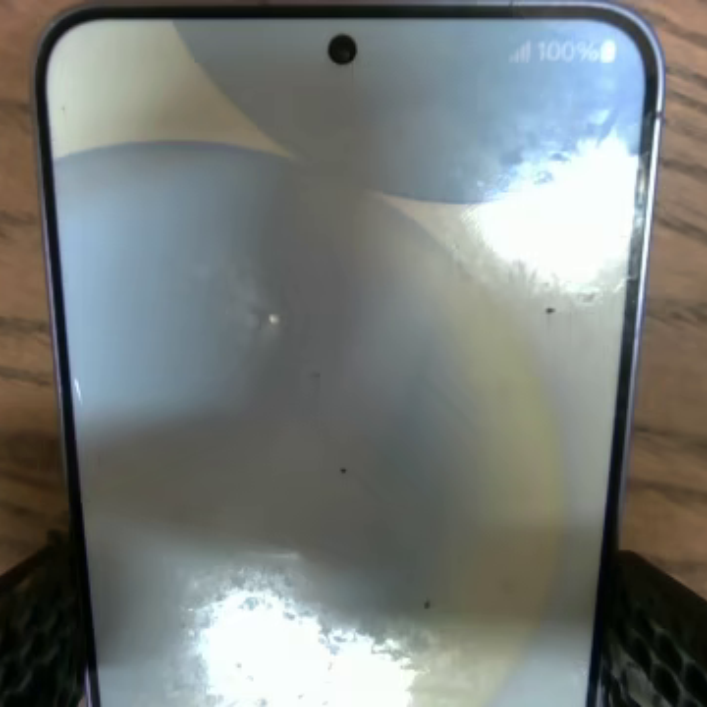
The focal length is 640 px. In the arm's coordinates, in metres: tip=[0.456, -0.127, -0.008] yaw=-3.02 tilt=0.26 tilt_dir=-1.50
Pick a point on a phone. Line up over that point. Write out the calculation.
Phone: at (348, 177)
Spot straight below the gripper: (346, 580)
Gap right in the image ≈ 0.000 m
Gap up in the image ≈ 0.057 m
Image right, in the arm's axes = (cos(yaw), sin(yaw)) = (cos(-3.02), sin(-3.02)) = (-0.993, -0.121)
Image up, in the arm's axes = (-sin(yaw), cos(yaw)) = (0.121, -0.993)
Move = gap right × image right + gap up × image up = 0.000 × (-0.993, -0.121) + 0.057 × (0.121, -0.993) = (0.007, -0.057) m
New position = tip + move = (0.456, -0.127) + (0.007, -0.057) = (0.463, -0.184) m
Distance to move = √(0.007² + (-0.057)²) = 0.057 m
Lined up before the move (within 0.02 m)? 0.057 ≥ 0.02, so no
